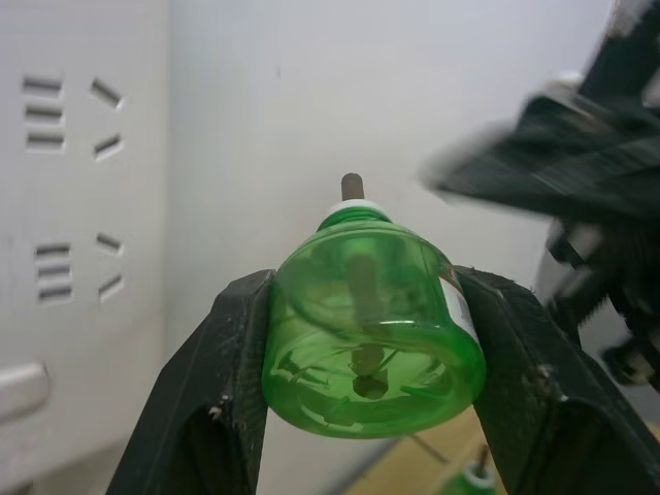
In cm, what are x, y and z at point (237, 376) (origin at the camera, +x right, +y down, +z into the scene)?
(-1.4, 2.0, 6.3)

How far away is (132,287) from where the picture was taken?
15.1cm

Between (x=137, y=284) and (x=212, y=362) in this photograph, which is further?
(x=137, y=284)

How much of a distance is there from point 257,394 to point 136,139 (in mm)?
101

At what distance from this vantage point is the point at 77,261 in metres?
0.132

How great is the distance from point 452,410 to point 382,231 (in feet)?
0.124

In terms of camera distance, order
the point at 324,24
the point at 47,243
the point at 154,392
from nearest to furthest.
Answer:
the point at 154,392 → the point at 47,243 → the point at 324,24

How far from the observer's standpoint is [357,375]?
3.01 inches

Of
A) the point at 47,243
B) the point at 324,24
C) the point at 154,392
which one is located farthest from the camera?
the point at 324,24

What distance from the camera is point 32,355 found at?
0.129 metres

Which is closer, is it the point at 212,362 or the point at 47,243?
the point at 212,362

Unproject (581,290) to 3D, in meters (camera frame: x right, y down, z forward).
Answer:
(0.083, 0.015, 0.133)

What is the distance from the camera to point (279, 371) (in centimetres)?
7.4

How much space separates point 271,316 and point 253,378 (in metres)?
0.014

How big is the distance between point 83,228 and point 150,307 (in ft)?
0.141

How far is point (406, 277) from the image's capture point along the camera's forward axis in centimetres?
7.5

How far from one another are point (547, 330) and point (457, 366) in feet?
0.052

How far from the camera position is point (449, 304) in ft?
0.240

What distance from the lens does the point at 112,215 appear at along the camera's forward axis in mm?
137

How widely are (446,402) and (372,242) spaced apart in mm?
34

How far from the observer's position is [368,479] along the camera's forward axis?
13.97 inches

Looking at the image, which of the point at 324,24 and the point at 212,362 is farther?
the point at 324,24

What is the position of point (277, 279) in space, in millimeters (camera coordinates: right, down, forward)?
(-10, 7, 84)
